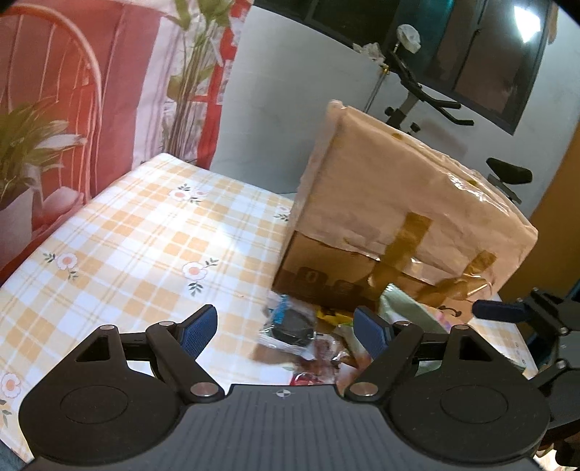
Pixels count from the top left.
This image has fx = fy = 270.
Point x=166, y=170 appears at a camera distance of 0.47 m.
Point x=266, y=135 appears at a camera distance of 1.25 m.
Point x=114, y=97 appears at a camera distance of 0.33 m.
Point x=433, y=45 appears at a camera distance of 1.23 m.
Point x=202, y=124 appears at a camera distance of 0.68 m.
